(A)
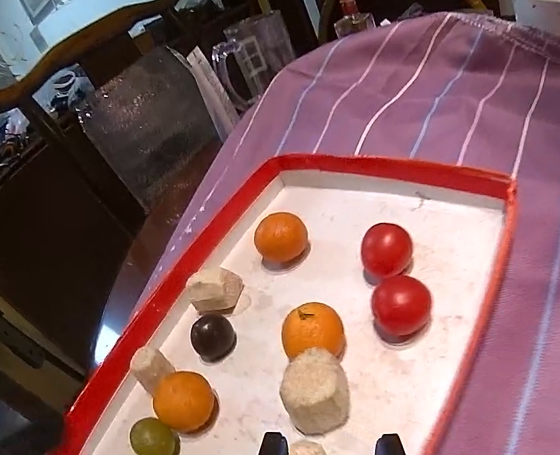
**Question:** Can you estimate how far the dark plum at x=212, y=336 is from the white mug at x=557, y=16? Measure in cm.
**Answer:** approximately 45.9 cm

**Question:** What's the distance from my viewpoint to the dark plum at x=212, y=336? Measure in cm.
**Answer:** approximately 23.9 cm

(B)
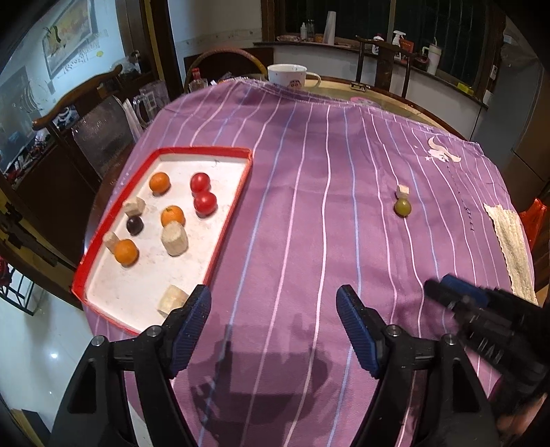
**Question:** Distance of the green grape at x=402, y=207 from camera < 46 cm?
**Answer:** yes

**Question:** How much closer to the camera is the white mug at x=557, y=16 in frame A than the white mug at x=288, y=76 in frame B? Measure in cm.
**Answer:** 7.6 cm

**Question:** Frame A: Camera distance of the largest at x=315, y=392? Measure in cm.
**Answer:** approximately 17.4 cm

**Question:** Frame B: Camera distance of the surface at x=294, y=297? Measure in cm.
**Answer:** approximately 21.5 cm

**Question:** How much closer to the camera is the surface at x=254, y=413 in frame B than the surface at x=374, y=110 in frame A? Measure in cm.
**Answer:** 21.7 cm

